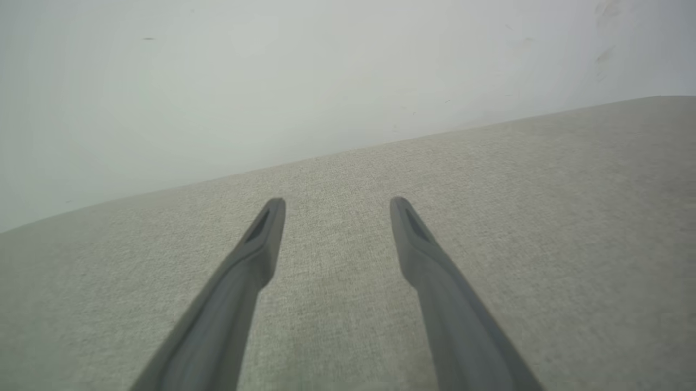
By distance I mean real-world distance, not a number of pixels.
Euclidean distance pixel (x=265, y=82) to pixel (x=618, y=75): 773 millimetres
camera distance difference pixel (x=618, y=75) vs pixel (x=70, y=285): 383 millimetres
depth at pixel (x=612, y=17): 497 millimetres
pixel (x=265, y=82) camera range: 442 millimetres
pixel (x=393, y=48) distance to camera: 455 millimetres
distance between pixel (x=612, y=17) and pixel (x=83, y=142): 1027 millimetres
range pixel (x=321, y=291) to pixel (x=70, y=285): 197 millimetres
